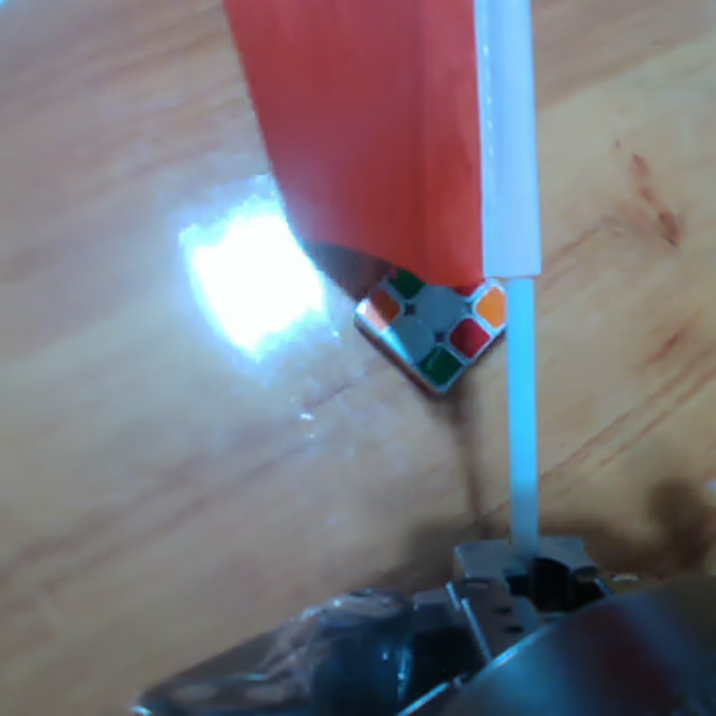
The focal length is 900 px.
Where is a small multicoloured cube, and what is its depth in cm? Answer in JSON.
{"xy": [436, 325], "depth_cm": 40.4}
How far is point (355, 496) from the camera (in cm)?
45.6
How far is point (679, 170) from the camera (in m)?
0.465
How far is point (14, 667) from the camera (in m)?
0.449
